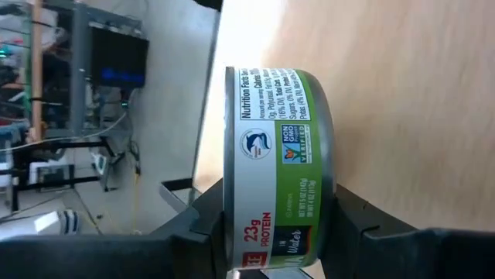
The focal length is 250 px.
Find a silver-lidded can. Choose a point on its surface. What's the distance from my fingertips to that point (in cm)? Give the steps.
Where the fingertips would meet: at (272, 185), depth ≈ 11.0 cm
Silver-lidded can: at (279, 173), depth ≈ 7.4 cm
Ahead = object depth − fingertip depth = 7.4 − 11.0 = -3.6 cm
Right of the fingertips ≈ -0.1 cm
Down from the fingertips ≈ -1.0 cm
Distance = √(ahead² + right² + down²) = √((-3.6)² + (-0.1)² + (-1.0)²) = 3.7 cm
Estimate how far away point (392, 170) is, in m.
0.12
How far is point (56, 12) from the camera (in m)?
2.12
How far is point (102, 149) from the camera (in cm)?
299.4
